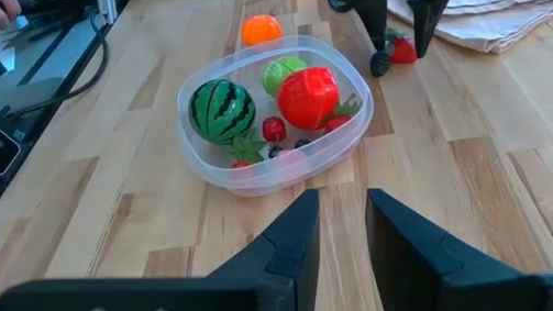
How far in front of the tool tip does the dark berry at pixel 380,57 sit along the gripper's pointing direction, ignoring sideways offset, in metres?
0.297
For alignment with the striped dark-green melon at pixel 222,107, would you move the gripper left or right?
left
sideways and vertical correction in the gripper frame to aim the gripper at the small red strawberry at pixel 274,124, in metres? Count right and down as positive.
[-0.047, 0.041]
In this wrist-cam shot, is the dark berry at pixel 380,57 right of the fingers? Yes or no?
yes
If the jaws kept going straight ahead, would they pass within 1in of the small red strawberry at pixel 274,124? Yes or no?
no
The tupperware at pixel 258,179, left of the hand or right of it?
left
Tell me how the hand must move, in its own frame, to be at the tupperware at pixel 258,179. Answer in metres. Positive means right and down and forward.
[-0.053, 0.066, 0.151]
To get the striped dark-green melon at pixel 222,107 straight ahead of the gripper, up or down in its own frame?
down
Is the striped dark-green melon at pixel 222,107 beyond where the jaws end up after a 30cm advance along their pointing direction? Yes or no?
no
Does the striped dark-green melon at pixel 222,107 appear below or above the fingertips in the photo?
above
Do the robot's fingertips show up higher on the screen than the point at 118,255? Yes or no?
yes
